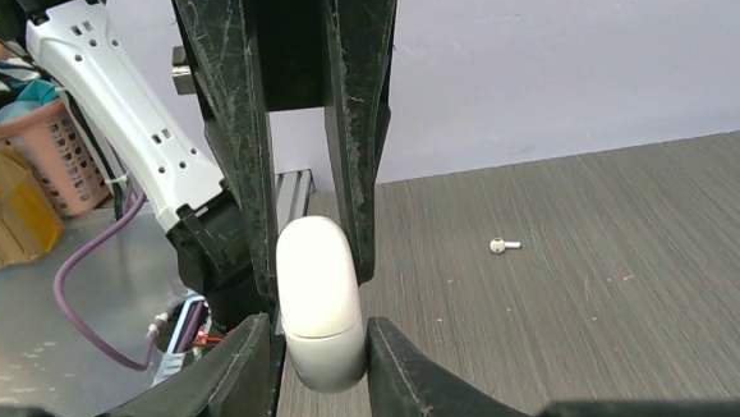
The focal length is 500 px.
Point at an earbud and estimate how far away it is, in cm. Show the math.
Pixel: (321, 314)
Edges: (307, 218), (332, 391)
Apparent size = sqrt((332 - 307)^2 + (391 - 218)^2) = 175 px
Physical size: about 4.6 cm
Depth = focal length * physical size / apparent size = 500 * 4.6 / 175 = 13.1 cm
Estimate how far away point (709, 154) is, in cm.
59.8
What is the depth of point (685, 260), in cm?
47.6
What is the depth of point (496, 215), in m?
0.591
